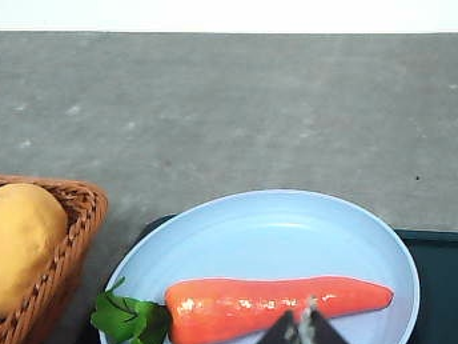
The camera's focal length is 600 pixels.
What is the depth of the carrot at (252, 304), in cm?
36.8
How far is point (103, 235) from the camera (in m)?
0.478
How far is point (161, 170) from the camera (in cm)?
54.2
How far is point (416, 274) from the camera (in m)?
0.373
